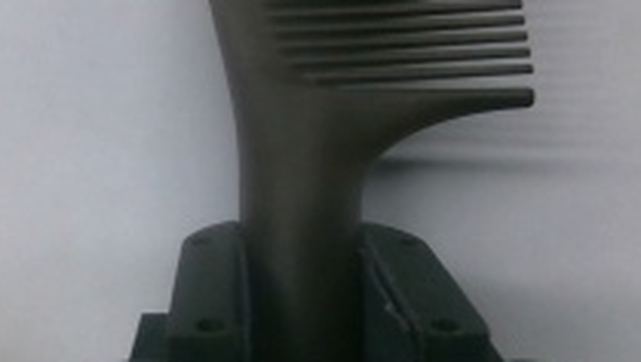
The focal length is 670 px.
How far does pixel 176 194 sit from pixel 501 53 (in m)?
0.074

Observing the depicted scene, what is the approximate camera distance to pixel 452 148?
0.436ft

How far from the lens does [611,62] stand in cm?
13.1

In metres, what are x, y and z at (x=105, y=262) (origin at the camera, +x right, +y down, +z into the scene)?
(-0.046, 0.017, 0.138)

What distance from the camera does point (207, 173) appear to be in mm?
137

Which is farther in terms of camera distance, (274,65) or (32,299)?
(32,299)

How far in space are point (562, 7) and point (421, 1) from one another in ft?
0.184

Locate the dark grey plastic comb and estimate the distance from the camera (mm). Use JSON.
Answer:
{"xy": [311, 99], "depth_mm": 83}

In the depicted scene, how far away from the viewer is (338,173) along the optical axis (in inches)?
3.35

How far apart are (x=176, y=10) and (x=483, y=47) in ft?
0.247

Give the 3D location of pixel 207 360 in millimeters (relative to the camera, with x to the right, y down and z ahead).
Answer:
(-12, 19, 70)

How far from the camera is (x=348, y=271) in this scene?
0.090m

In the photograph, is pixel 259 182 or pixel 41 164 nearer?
pixel 259 182

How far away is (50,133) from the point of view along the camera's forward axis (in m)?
0.141

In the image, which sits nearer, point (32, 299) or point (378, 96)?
point (378, 96)

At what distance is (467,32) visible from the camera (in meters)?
0.088

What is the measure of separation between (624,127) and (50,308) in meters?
0.120

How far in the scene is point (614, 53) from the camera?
5.17 inches
